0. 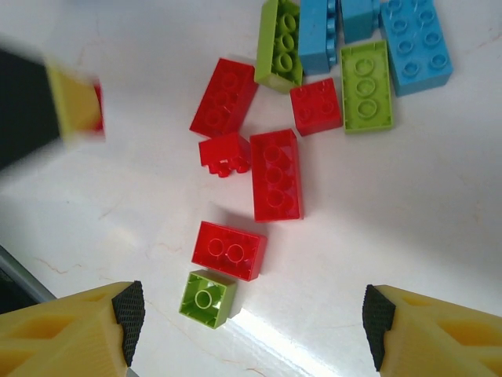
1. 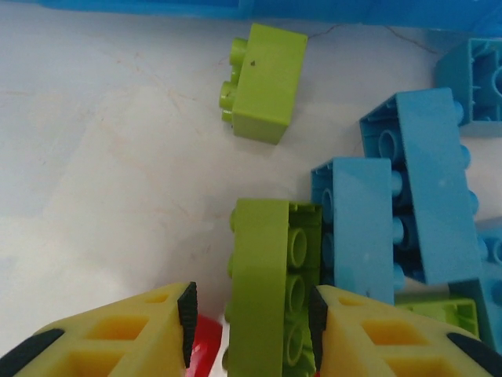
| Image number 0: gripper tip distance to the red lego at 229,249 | 13cm. |
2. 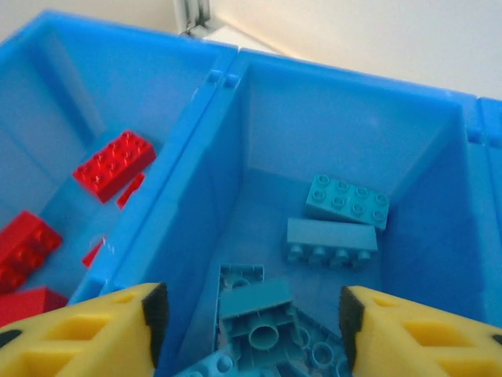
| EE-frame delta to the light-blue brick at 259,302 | Right by 0cm, down by 3cm and forward by 3cm. |
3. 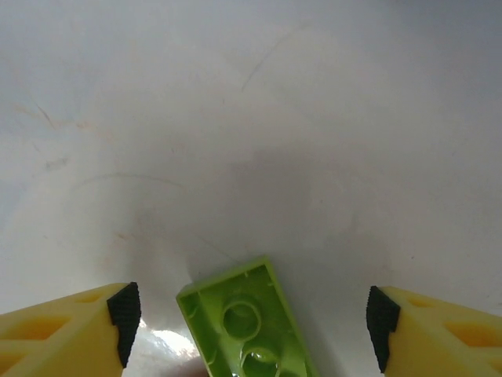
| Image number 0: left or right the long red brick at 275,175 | Right. |
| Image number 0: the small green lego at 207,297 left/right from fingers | Left by 3cm. |
